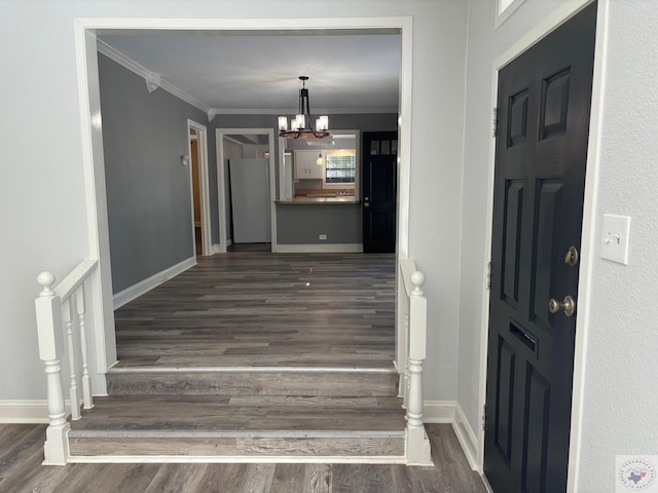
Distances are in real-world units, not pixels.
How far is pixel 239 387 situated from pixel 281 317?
1115mm

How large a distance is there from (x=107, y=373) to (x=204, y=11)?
2207mm

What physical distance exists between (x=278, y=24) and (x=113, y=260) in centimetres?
277

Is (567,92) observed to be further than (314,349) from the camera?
No

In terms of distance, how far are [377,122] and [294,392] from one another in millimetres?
5652

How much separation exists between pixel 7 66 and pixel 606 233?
305cm

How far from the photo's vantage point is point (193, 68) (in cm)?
474

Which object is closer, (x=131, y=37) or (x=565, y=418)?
(x=565, y=418)

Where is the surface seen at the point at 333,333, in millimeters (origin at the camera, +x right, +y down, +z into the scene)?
(35, 662, 3363)

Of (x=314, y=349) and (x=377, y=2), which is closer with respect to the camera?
(x=377, y=2)

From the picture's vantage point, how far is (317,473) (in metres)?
2.22

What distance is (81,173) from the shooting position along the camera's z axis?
2562mm

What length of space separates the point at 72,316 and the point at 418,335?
1.94 metres

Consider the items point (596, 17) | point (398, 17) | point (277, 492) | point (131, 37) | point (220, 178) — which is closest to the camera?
point (596, 17)

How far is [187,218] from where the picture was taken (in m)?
6.24

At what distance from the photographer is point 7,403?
2.76m

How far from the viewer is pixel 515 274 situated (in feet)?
5.85

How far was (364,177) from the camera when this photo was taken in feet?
23.9

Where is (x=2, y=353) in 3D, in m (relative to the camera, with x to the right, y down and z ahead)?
(-2.03, 0.67, 2.74)

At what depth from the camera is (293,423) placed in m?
2.43

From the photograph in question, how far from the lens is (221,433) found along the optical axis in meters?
2.37

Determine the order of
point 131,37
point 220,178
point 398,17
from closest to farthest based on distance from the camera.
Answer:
1. point 398,17
2. point 131,37
3. point 220,178

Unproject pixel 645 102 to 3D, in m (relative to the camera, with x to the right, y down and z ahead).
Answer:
(0.72, -0.33, 1.01)
